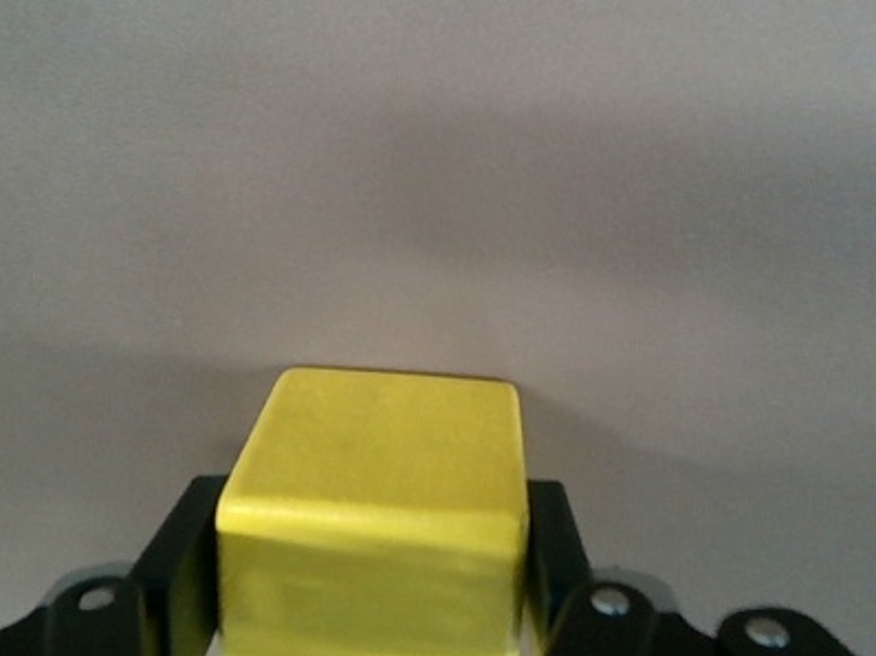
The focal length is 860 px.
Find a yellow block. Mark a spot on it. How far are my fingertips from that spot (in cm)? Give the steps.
Where the fingertips would meet: at (382, 527), depth ≈ 16.4 cm
Yellow block: at (373, 509), depth ≈ 13.2 cm
Ahead = object depth - fingertip depth = 13.2 - 16.4 = -3.2 cm
Right of the fingertips ≈ 0.1 cm
Down from the fingertips ≈ -1.4 cm
Straight-line distance = √(ahead² + right² + down²) = √((-3.2)² + 0.1² + (-1.4)²) = 3.5 cm
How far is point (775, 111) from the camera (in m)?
0.16
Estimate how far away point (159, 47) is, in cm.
16.3
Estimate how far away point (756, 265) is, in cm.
17.0
